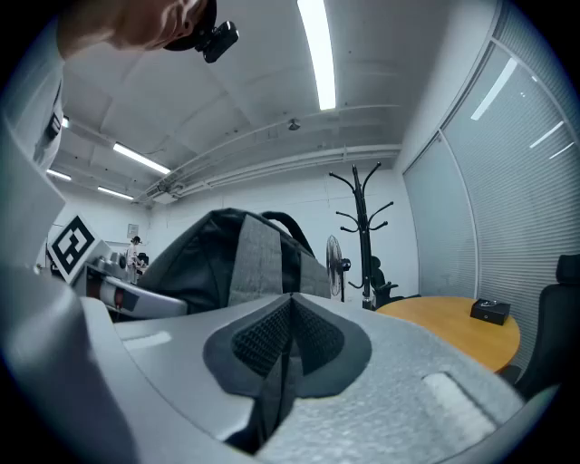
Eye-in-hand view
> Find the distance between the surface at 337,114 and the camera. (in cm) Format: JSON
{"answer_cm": 174.0}
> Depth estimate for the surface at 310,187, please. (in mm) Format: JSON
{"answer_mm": 2328}
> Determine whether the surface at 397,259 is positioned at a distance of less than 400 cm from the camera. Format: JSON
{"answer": true}
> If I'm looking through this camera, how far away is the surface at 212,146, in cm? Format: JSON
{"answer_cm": 234.8}
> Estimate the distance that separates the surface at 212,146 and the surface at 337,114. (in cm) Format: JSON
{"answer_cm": 245.4}
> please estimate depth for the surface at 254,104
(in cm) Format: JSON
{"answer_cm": 167.1}
